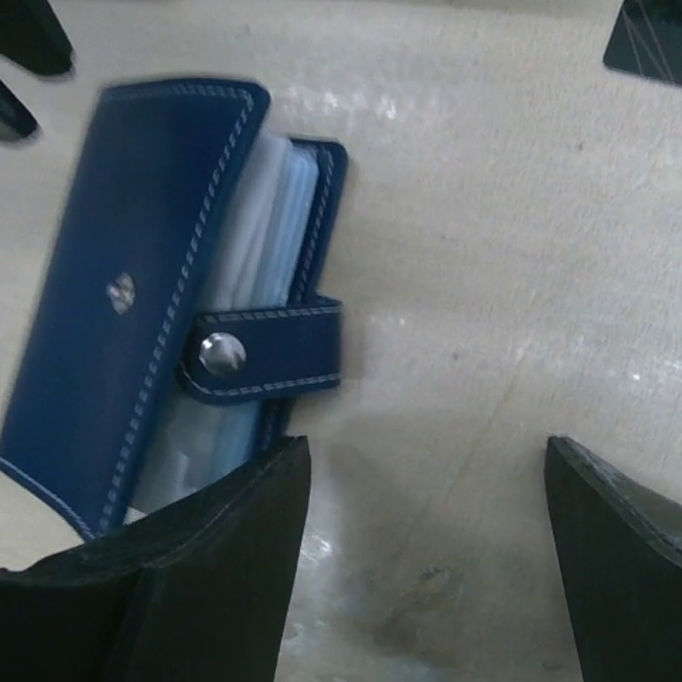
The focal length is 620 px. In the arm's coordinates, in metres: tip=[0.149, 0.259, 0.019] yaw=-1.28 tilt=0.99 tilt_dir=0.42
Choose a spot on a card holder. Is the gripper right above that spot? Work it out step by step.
Card holder: at (137, 358)
Where the gripper would land: (436, 458)
Gap right in the picture ≈ -0.056 m
Gap up in the picture ≈ 0.021 m
Picture right, in the arm's axes = (cos(yaw), sin(yaw)) = (cos(-1.28), sin(-1.28)) = (0.287, -0.958)
Picture up, in the arm's axes = (-sin(yaw), cos(yaw)) = (0.958, 0.287)
Move = gap right × picture right + gap up × picture up = -0.056 × (0.287, -0.958) + 0.021 × (0.958, 0.287) = (0.004, 0.060) m
New position = tip + move = (0.149, 0.259) + (0.004, 0.060) = (0.153, 0.319) m
Length of the move = √(0.004² + 0.060²) = 0.060 m
Lined up (within 0.02 m)? 0.060 ≥ 0.02, so no
